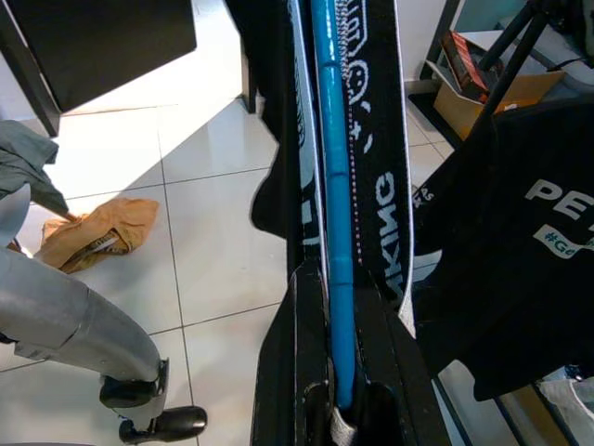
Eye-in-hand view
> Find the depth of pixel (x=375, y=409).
Pixel (x=375, y=409) sits 6.7 cm from the camera.
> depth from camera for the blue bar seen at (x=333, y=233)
The estimated depth of the blue bar seen at (x=333, y=233) from the camera is 7.3 cm.
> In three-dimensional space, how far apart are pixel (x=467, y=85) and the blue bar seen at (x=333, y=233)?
The actual distance between pixel (x=467, y=85) and the blue bar seen at (x=333, y=233) is close to 144.5 cm.
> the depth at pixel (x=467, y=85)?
From the lens, pixel (x=467, y=85) is about 131.1 cm away.
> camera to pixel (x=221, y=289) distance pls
The photo places pixel (x=221, y=289) at a depth of 103.6 cm.
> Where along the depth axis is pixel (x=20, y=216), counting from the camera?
The photo places pixel (x=20, y=216) at a depth of 80.8 cm.
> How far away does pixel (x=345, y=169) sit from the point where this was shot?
In camera coordinates, pixel (x=345, y=169) has a depth of 7.6 cm.
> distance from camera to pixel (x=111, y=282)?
The estimated depth of pixel (x=111, y=282) from the camera is 102.9 cm.
